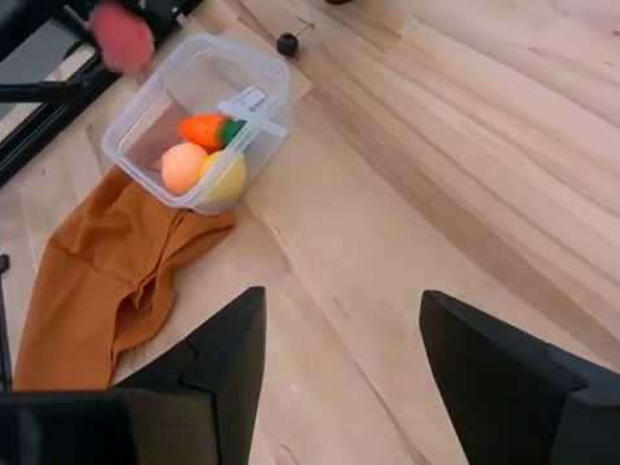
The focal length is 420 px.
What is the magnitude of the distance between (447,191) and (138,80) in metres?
0.484

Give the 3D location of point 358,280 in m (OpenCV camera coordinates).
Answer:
(0.039, 0.039, 0.340)

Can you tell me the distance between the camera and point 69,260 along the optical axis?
1.526ft

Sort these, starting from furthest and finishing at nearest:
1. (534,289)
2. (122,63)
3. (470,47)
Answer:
1. (470,47)
2. (534,289)
3. (122,63)

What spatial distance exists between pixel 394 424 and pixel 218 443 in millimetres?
255

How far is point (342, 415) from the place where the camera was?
30.1 cm

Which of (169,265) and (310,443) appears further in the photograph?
(169,265)

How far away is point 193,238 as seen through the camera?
0.404 m

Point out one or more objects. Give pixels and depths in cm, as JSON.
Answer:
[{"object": "orange carrot", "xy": [200, 129], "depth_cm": 43.5}, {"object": "peach ball", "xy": [182, 165], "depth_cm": 41.4}, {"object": "yellow lemon", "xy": [229, 177], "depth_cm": 39.2}]

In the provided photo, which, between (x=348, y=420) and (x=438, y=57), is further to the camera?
(x=438, y=57)

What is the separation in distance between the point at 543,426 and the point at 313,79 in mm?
444

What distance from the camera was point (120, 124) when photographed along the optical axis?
446 millimetres

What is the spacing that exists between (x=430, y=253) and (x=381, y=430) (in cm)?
13.3

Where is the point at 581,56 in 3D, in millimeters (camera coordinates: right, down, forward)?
(222, -144, 349)

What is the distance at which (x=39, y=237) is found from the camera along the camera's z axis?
54.0cm

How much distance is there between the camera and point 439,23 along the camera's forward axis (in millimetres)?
423

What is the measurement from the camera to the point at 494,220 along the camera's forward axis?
1.045 ft

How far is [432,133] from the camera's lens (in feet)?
1.220
